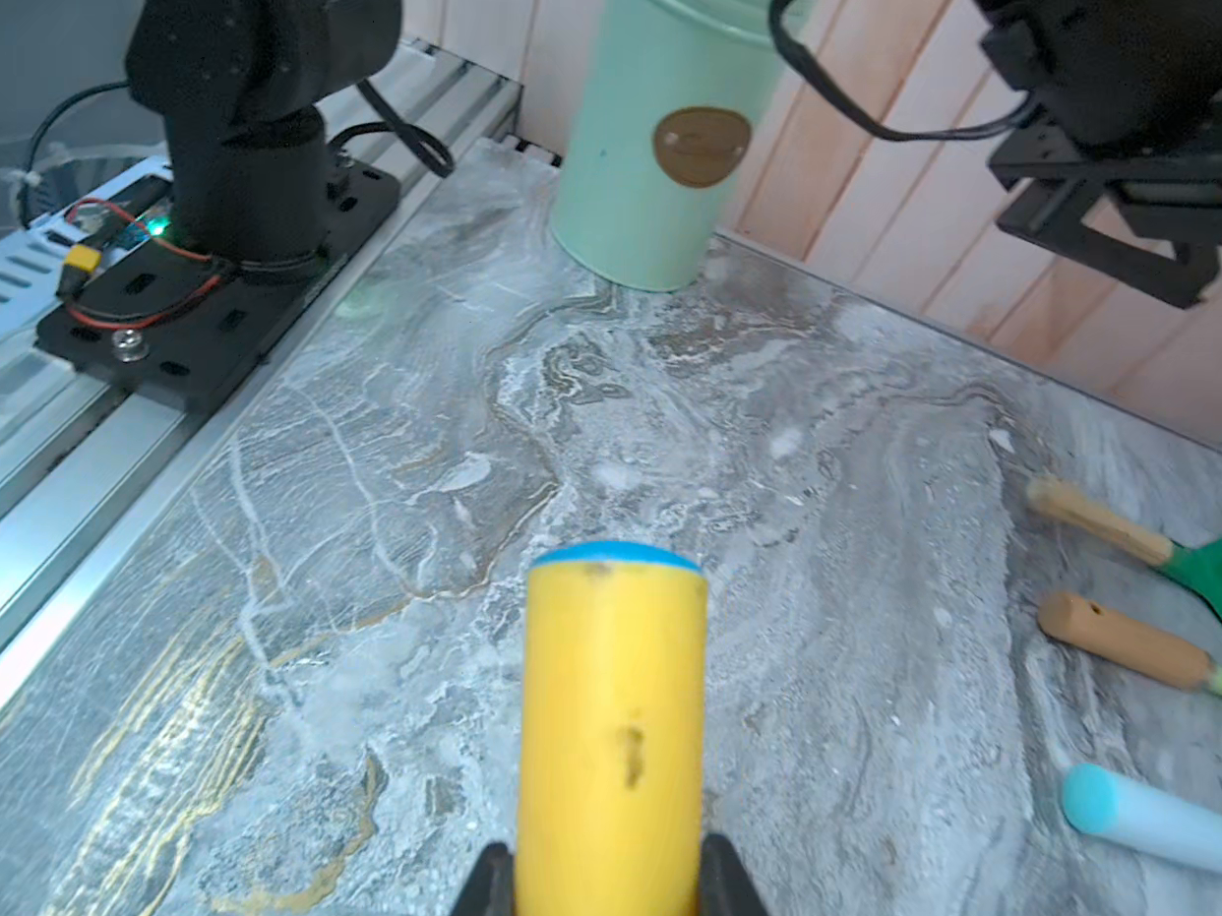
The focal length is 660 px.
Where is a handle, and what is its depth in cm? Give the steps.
Location: (1056, 499)
Edge pixels: (1028, 485), (1171, 556)
Apparent span = √((1171 − 1028)² + (556 − 485)²) = 160 px
Real span ≈ 9.2 cm
Depth = focal length × real span / apparent span = 660 × 9.2 / 160 = 37.9 cm
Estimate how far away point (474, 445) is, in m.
0.296
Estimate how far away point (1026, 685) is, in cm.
30.7
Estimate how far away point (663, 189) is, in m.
0.362
